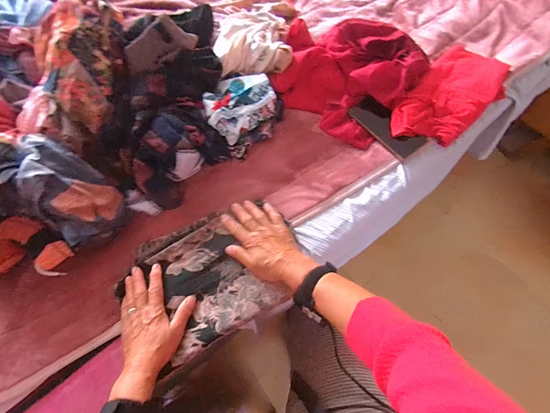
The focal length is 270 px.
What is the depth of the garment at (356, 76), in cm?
61.1
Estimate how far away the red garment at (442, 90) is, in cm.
59.1
